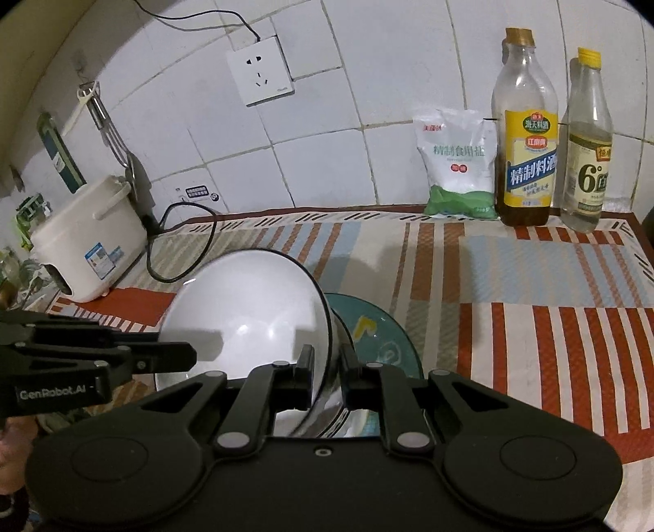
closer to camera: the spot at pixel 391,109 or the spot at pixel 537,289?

the spot at pixel 537,289

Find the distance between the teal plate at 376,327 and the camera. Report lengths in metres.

0.25 m

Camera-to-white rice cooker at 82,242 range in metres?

0.46 m

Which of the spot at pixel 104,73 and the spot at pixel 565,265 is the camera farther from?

the spot at pixel 104,73

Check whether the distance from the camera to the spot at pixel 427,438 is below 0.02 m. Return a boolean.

false

